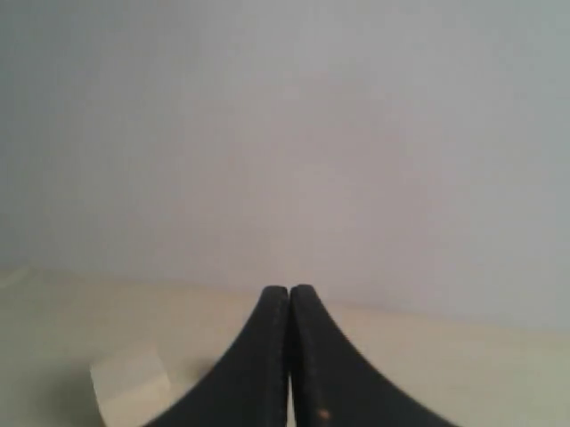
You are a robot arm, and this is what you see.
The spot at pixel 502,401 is 0.0 in above the work surface.
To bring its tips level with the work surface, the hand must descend 14.7 in.
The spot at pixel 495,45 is 15.5 in above the work surface.
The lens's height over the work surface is 17.7 in.
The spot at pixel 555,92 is 13.3 in above the work surface.
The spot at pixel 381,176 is 8.9 in above the work surface.
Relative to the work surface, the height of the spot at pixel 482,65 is 14.7 in.
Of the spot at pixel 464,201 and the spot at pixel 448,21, the spot at pixel 464,201 is lower.
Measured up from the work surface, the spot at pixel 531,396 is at 0.0 in.
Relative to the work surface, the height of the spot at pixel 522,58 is 14.8 in.
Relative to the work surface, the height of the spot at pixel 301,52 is 15.9 in.
